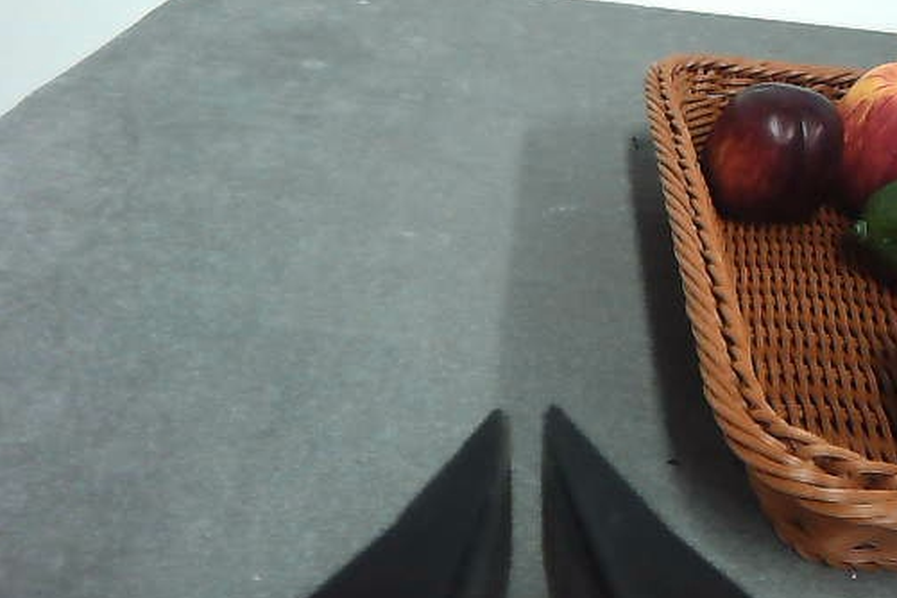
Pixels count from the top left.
Operator: In the direction the gripper is pointing, how far off is the basket located at (794, 326), in m?
Robot: Around 0.187 metres.
Operator: Estimate how far the basket located at (794, 326) sits to the left or right of the gripper tips. Give it in m.
Robot: 0.105 metres right.
